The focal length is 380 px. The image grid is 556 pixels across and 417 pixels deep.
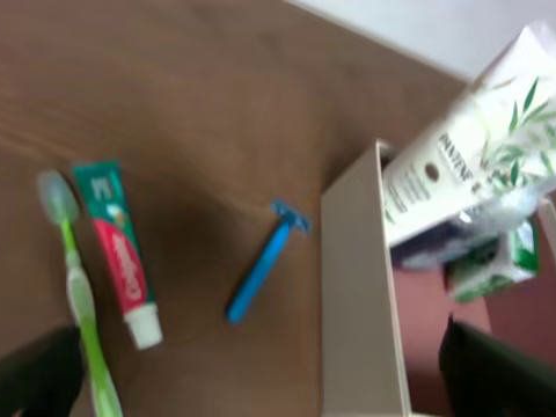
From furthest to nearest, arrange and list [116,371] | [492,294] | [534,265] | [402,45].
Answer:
[402,45] > [492,294] > [534,265] > [116,371]

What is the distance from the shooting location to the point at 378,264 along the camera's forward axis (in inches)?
9.87

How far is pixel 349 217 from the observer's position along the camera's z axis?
304 millimetres

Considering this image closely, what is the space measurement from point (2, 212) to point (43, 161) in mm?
49

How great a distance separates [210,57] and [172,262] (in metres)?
0.23

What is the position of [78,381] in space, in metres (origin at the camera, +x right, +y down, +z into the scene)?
(-0.050, 0.044, 0.091)

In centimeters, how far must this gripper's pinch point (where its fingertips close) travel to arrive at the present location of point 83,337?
18.0

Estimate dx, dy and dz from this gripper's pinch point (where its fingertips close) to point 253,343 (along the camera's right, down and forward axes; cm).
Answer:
(-1.2, 6.6, 18.2)

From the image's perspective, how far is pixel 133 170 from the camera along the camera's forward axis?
11.84 inches

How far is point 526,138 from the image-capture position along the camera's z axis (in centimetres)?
20.6

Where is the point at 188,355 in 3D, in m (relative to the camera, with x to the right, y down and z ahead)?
(-0.062, 0.101, 0.255)

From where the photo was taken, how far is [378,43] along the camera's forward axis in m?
0.55

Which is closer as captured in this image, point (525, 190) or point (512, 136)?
point (512, 136)

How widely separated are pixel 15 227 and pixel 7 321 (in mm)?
64

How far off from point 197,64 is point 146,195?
16.7cm

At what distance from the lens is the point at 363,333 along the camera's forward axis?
0.25 metres

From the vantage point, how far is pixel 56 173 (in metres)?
0.25

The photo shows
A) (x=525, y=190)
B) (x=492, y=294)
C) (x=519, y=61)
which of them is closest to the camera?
(x=519, y=61)

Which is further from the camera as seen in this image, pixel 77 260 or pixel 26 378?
pixel 77 260

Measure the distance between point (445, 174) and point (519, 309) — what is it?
0.20 meters

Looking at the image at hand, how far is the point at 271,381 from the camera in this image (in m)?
0.27

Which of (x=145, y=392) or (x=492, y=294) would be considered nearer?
(x=145, y=392)

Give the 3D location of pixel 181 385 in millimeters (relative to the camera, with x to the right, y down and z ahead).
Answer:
(-64, 117, 244)

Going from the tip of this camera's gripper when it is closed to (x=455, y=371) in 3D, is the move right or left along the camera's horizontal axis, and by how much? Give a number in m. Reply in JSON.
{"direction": "right", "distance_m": 0.049}

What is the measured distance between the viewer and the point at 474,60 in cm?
57.4

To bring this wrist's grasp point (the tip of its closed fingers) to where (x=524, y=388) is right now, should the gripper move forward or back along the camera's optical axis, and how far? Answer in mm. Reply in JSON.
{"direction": "back", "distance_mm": 26}

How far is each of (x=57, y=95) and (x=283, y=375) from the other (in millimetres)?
290
